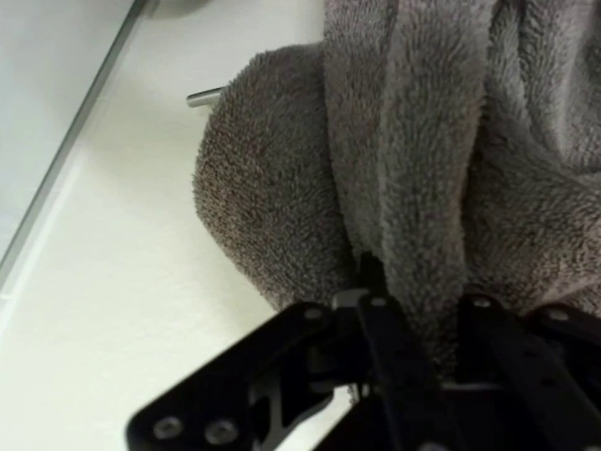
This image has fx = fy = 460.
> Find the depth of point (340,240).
6.8 inches
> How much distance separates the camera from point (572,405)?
3.1 inches
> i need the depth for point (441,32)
5.3 inches
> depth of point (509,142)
5.8 inches
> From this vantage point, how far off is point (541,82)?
5.9 inches
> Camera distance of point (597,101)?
5.9 inches
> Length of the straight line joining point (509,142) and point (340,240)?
2.7 inches
